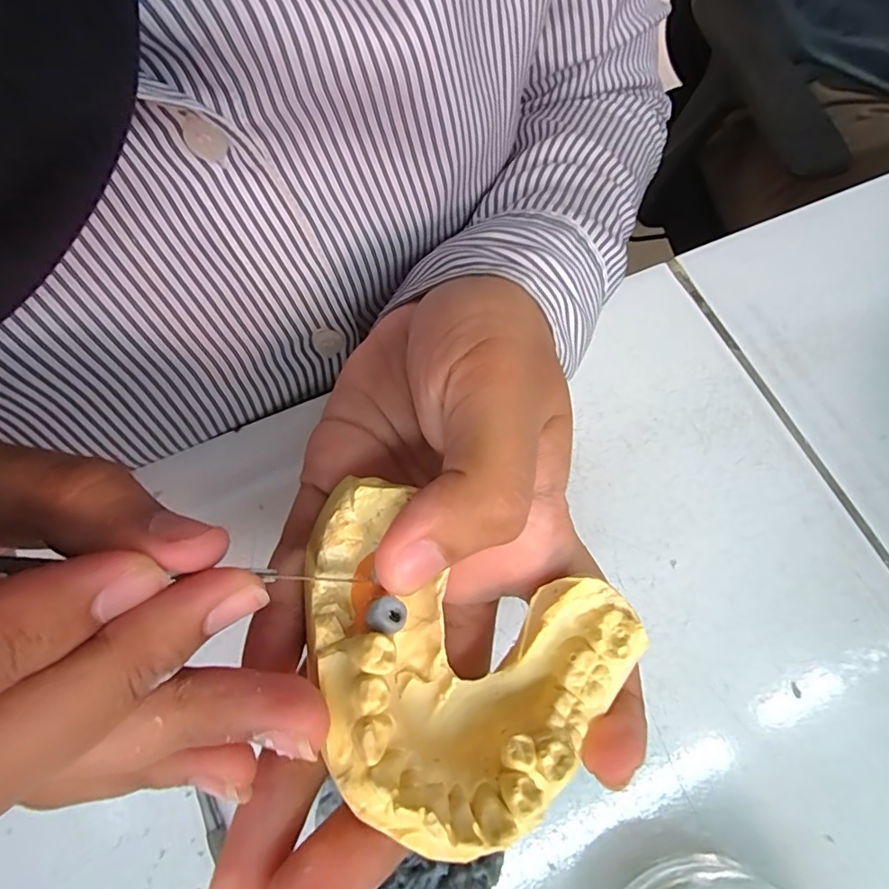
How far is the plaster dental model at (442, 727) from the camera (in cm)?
9.9
